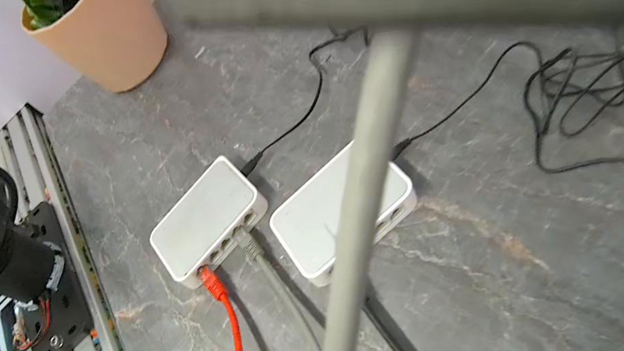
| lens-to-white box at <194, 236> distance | 41.1 cm |
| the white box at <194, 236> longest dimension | 10.4 cm |
